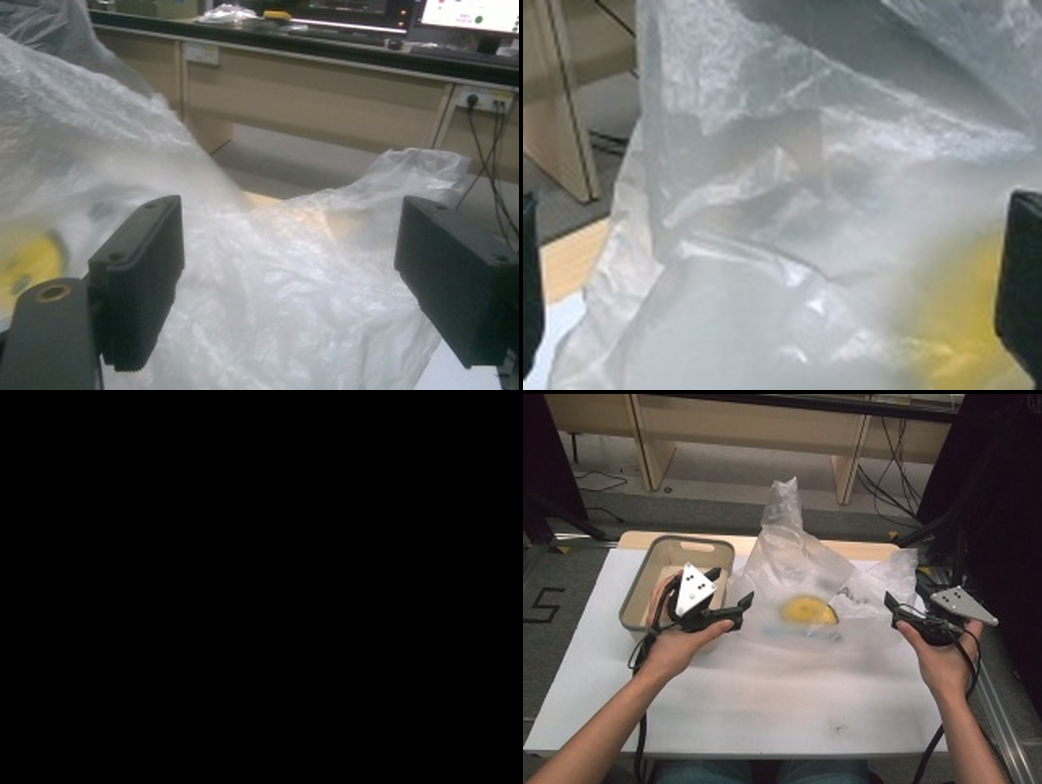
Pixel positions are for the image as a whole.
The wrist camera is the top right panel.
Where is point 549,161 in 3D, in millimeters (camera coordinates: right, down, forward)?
(-681, -96, 1936)

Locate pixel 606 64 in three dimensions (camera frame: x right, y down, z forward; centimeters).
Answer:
(-45.1, -33.3, 170.2)

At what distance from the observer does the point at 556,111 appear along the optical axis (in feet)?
5.726

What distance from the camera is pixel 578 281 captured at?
46.6 cm

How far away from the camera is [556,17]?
5.125 feet

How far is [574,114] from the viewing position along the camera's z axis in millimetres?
1713

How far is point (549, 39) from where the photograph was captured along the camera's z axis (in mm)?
1578

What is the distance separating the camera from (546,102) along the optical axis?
5.791ft

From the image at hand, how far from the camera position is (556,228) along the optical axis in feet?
5.806

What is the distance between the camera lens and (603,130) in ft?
7.122

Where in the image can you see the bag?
(835, 124)
